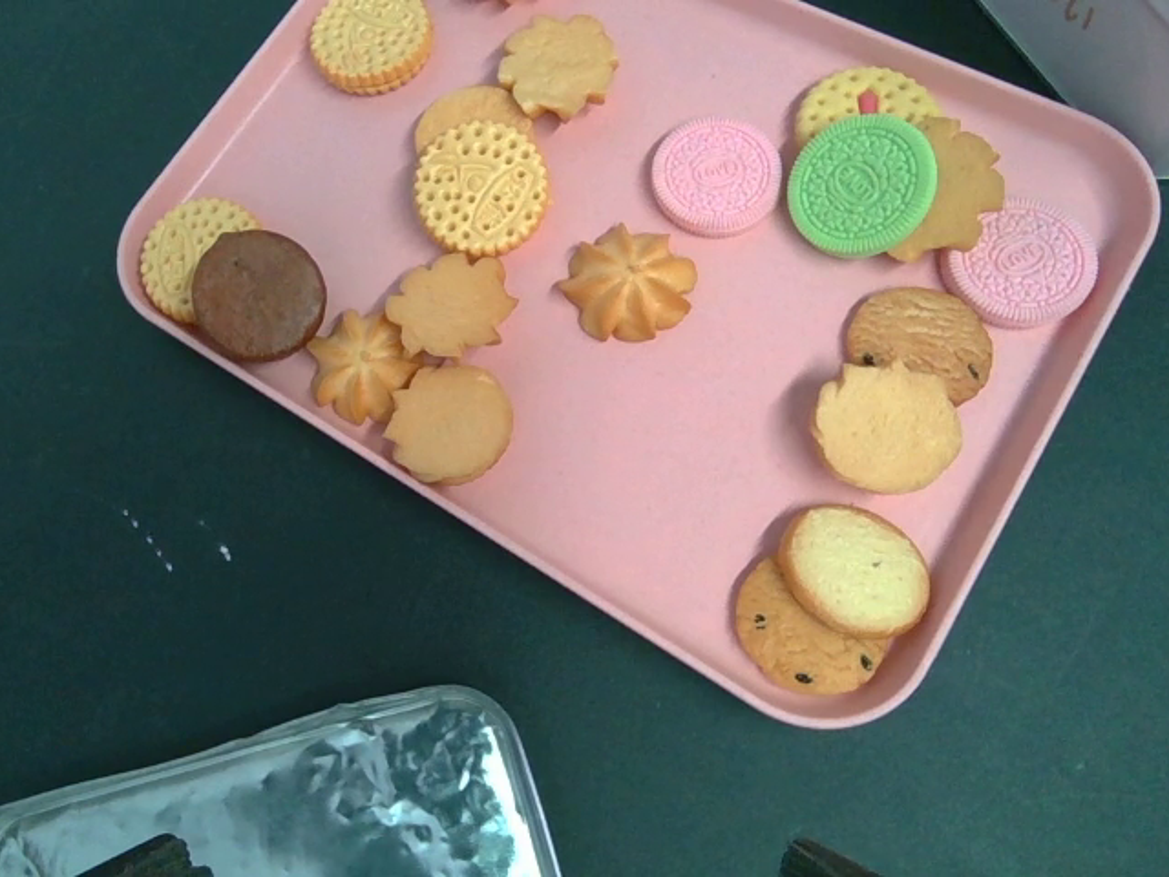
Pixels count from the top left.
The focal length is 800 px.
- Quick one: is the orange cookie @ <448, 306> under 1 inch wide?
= No
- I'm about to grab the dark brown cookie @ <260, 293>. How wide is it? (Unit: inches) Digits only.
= 1.7
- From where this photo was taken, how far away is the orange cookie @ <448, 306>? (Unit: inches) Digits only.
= 10.4
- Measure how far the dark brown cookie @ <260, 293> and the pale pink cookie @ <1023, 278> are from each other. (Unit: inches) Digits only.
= 9.6
